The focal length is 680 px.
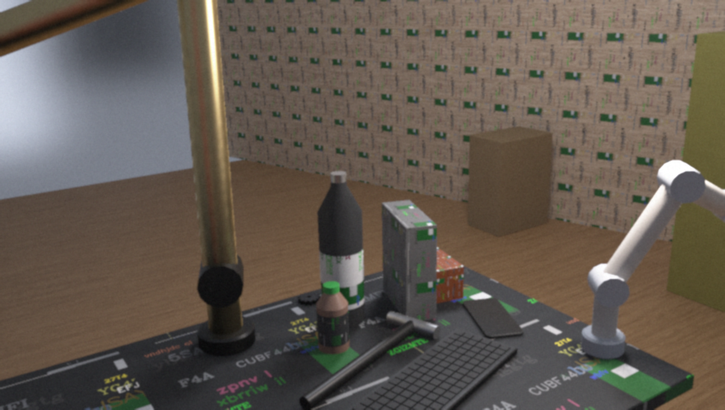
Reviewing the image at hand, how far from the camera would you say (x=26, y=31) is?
42.50 inches

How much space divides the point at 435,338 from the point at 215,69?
0.644 metres

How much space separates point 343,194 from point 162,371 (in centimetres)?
46.2

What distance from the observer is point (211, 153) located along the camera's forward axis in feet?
3.848

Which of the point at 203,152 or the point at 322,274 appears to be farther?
the point at 322,274

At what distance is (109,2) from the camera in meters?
1.084

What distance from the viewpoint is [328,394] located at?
112.5 centimetres

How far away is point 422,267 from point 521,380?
0.296m

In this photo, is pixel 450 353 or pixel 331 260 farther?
pixel 331 260

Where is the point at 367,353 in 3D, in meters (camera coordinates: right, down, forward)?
(0.008, 0.266, 1.218)

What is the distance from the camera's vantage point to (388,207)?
4.733ft

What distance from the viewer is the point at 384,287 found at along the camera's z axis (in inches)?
60.01

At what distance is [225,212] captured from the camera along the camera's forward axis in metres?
1.214

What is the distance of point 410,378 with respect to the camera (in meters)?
1.150

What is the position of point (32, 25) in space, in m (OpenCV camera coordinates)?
(-0.523, -0.286, 1.077)

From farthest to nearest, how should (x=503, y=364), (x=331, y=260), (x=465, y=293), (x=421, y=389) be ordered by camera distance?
(x=465, y=293)
(x=331, y=260)
(x=503, y=364)
(x=421, y=389)

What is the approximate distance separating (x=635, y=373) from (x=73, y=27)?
1.112m
